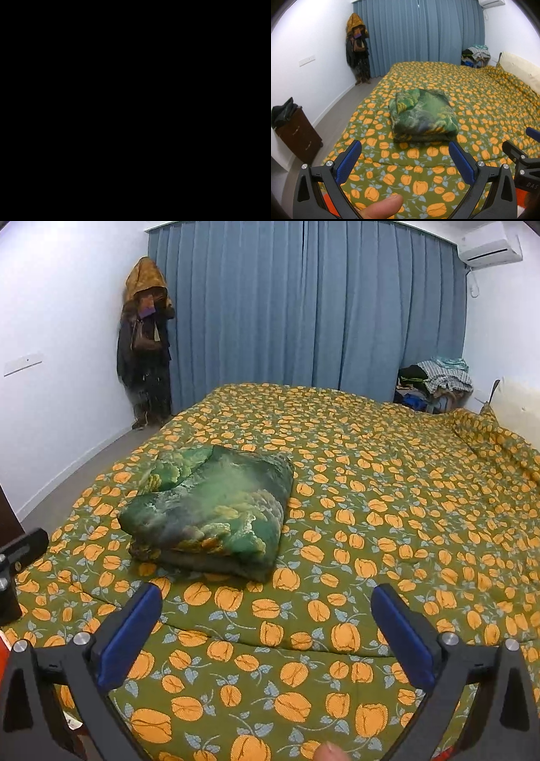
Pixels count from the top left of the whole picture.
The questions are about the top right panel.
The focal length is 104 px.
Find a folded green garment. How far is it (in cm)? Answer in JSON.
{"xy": [422, 116], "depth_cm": 36.2}
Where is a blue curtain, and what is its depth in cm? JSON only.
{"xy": [422, 37], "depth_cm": 187.7}
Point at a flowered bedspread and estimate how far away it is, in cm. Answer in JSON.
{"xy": [481, 94], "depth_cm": 72.9}
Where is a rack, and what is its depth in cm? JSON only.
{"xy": [358, 49], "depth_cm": 169.3}
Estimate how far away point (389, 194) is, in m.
0.23
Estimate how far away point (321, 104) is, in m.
1.36
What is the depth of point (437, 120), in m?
0.36
